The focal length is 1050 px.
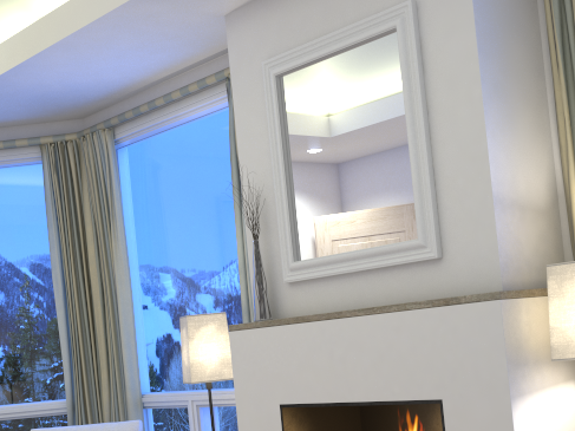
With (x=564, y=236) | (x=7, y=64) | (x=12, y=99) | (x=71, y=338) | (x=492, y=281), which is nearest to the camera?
(x=492, y=281)

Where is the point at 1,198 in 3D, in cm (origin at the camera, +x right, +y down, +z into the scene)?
(-175, -10, 641)

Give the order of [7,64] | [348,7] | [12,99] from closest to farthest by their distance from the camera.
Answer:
[348,7]
[7,64]
[12,99]

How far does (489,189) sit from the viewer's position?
363 cm

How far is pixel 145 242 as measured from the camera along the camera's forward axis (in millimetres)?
6013

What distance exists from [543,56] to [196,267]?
2388mm

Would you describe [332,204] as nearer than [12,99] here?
Yes

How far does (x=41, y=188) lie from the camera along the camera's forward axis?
6.41 m

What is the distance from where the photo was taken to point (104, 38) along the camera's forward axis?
4.87m

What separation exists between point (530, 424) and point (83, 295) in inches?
134

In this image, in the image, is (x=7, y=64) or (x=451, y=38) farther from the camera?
(x=7, y=64)

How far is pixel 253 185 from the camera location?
457 centimetres

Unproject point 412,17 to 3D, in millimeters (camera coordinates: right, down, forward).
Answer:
(449, -710, 3869)

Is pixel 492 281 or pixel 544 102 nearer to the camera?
pixel 492 281

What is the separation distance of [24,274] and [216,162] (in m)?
1.62

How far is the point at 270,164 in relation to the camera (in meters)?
4.49

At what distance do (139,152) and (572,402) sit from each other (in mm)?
3195

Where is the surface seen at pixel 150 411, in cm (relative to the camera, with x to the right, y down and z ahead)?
(-78, 112, 587)

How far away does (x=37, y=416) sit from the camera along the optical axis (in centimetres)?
618

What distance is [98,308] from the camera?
6117mm

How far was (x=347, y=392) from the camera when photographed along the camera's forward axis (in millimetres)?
3991

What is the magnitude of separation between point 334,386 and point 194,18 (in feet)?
5.84

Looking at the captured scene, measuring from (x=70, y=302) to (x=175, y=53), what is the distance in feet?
5.89
